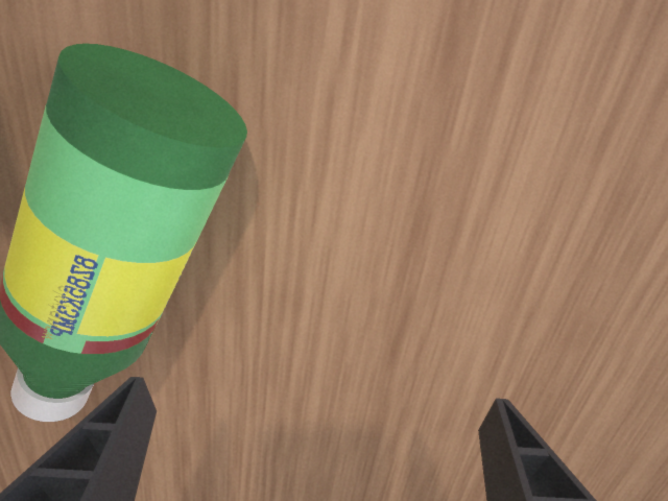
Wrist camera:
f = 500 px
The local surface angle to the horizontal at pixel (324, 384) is 0 deg.
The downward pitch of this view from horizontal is 58 deg.
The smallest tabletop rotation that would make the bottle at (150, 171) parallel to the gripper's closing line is 64 deg.
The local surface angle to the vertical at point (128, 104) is 0 deg.
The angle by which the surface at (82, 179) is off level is 13 deg.
